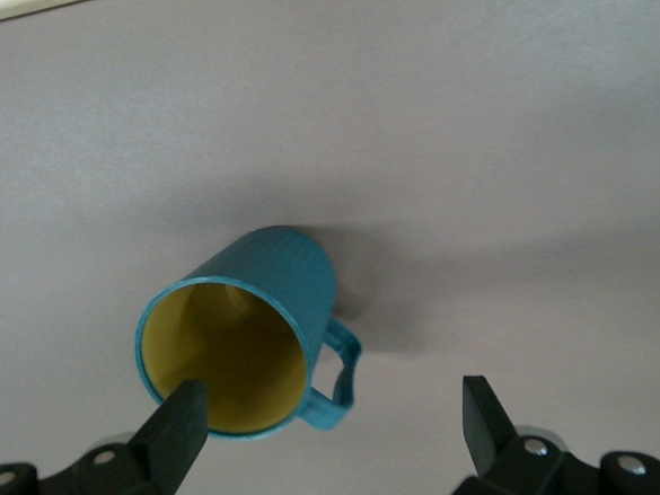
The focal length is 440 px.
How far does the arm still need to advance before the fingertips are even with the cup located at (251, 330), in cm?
about 10.7 centimetres
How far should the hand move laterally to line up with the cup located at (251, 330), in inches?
2.3 inches left
